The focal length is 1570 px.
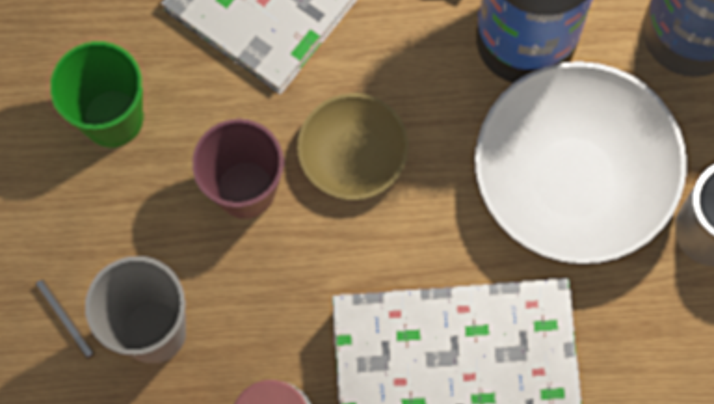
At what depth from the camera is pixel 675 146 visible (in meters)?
1.298

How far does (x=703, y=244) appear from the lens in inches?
50.02

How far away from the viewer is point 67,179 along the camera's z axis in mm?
1344

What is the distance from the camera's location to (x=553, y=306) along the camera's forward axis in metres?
1.251

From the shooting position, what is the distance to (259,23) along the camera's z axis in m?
1.361

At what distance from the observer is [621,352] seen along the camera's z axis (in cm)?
129.7

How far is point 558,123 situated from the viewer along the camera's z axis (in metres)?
1.344

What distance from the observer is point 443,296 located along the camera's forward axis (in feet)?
4.116

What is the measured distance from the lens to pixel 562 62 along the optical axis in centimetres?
133.2

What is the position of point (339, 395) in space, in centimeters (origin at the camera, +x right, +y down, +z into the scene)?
(-1.5, 15.9, 129.0)
